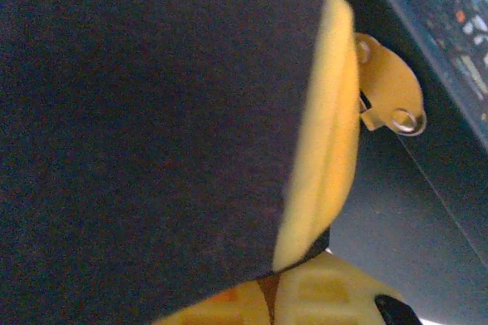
Prompt: how far to strafe and how far to raise or lower to aim at the small flat brownish metal key at (389, 95)
Response: 26 mm right, 49 mm up

